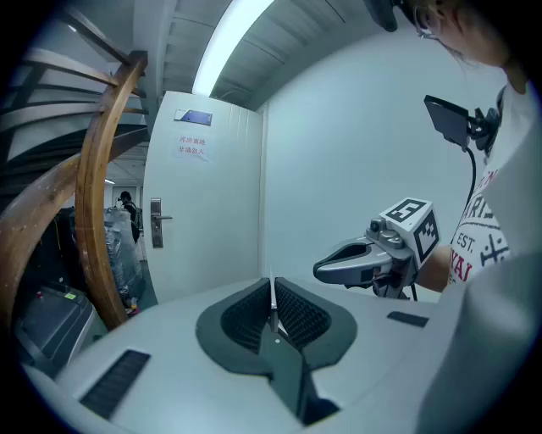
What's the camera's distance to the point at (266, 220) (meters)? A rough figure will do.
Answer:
1.07 m
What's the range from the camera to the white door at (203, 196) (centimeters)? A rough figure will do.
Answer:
87 cm
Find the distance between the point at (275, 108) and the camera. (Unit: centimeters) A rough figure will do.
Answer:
94 cm
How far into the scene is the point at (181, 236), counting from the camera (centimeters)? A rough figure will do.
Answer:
80 cm
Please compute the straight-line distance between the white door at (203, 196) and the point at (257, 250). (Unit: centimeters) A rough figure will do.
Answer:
66 cm
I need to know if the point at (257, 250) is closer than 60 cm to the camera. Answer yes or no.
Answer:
no
